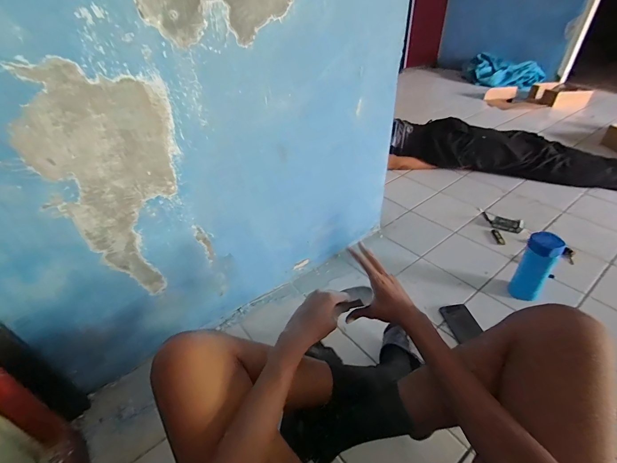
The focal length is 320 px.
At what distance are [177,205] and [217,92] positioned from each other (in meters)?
0.24

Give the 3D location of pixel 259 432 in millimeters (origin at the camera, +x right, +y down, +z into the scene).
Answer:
(-68, 277, 437)

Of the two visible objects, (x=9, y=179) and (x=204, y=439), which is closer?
(x=204, y=439)

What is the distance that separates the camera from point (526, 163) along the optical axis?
4.587ft

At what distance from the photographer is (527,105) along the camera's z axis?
2337 millimetres

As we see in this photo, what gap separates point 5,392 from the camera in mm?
488

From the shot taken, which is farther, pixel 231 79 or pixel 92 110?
pixel 231 79

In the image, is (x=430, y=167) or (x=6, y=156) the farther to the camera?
(x=430, y=167)

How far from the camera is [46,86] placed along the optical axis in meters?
0.45

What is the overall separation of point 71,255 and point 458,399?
69.4 cm

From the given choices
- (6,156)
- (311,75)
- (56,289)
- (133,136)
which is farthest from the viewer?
(311,75)

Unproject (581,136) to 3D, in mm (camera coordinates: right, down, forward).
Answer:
(1625, -564, 1884)

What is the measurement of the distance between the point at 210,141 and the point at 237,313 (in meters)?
0.52

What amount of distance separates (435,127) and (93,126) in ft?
4.72

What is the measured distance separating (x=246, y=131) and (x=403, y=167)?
1048 millimetres

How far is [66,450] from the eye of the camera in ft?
1.84

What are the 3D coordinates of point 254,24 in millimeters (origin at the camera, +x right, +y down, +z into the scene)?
(-100, -385, 588)

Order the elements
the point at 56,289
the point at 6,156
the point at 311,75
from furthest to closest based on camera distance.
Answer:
the point at 311,75 → the point at 56,289 → the point at 6,156

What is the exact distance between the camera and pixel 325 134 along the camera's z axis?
0.84 meters

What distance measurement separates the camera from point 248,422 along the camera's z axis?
441 millimetres

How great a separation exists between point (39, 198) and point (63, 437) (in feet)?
1.41

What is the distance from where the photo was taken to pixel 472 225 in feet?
3.95

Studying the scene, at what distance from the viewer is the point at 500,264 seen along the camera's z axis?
39.51 inches
